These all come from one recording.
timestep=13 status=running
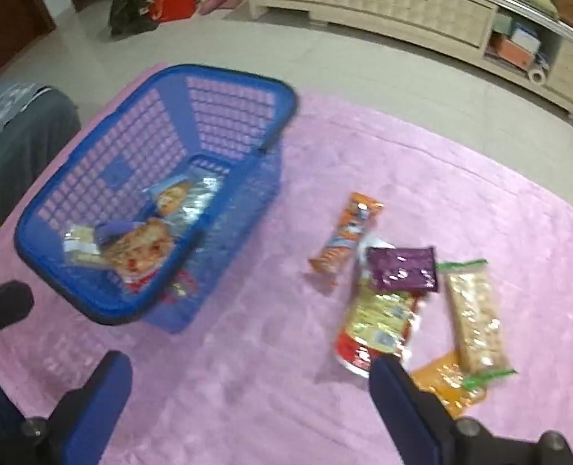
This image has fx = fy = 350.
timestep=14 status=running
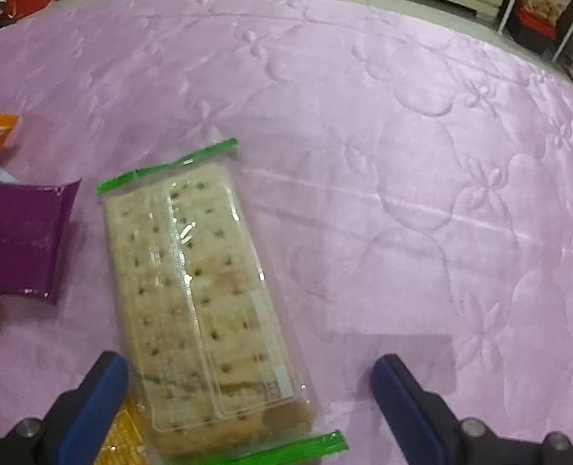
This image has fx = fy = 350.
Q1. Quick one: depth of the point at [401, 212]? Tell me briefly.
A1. Looks like 13.0 centimetres.

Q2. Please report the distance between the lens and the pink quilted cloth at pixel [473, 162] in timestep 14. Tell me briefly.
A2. Estimated at 14.4 centimetres.

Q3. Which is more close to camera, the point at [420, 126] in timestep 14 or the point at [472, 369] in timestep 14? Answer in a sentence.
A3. The nearer one is the point at [472, 369] in timestep 14.

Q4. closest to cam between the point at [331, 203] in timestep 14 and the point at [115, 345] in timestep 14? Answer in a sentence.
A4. Pretty sure it's the point at [115, 345] in timestep 14.

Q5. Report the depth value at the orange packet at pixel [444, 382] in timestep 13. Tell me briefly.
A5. Roughly 27.5 centimetres.

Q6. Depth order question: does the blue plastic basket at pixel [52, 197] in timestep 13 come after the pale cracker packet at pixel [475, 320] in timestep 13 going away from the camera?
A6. nope

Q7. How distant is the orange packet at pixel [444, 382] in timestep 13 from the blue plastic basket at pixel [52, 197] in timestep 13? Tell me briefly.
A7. approx 40.0 centimetres

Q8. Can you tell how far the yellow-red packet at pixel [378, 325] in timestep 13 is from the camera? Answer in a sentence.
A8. It's roughly 30.3 centimetres from the lens.

